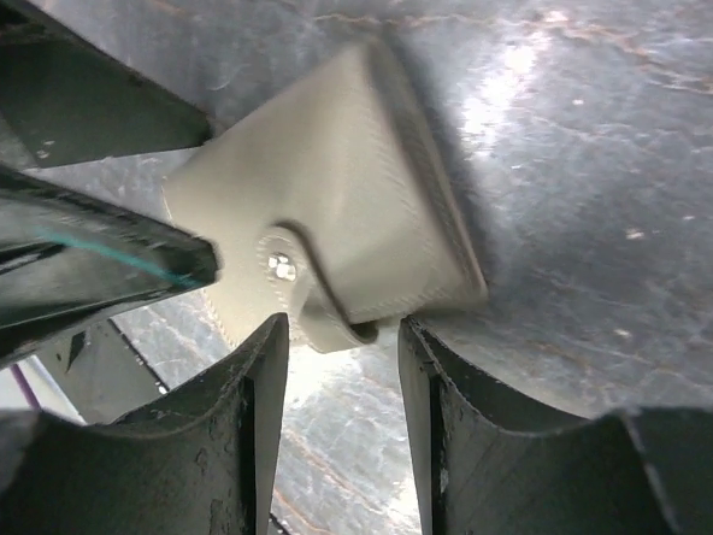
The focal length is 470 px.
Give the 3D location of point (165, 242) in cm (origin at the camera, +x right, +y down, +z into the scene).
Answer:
(-4.5, -0.6, 11.0)

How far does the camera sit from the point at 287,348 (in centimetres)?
14.9

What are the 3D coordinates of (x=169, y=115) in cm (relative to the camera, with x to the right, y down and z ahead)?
(-6.8, -5.5, 17.0)

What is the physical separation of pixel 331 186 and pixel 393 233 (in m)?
0.022

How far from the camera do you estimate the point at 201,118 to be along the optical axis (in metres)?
0.175

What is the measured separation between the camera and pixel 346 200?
12.9 centimetres

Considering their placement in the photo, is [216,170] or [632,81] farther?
[216,170]

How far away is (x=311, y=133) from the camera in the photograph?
0.424ft

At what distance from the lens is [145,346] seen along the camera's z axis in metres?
0.265

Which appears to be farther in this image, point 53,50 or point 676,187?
point 53,50

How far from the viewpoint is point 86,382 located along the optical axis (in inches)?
12.58

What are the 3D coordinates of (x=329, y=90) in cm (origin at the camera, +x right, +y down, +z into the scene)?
(-0.7, -4.6, 12.2)

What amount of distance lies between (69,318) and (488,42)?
12.4cm

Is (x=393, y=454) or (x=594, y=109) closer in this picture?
(x=594, y=109)

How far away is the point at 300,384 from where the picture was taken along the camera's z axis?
19.8 centimetres

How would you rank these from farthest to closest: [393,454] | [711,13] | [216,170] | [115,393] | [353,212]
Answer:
[115,393]
[393,454]
[216,170]
[353,212]
[711,13]

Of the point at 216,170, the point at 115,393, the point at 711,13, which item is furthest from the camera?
the point at 115,393

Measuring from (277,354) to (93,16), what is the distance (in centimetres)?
17.8

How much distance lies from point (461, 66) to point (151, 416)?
0.108 m

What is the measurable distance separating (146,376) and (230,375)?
0.207 meters

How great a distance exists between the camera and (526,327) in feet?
0.440

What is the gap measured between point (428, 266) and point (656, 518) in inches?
3.72

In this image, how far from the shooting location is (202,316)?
0.223 metres
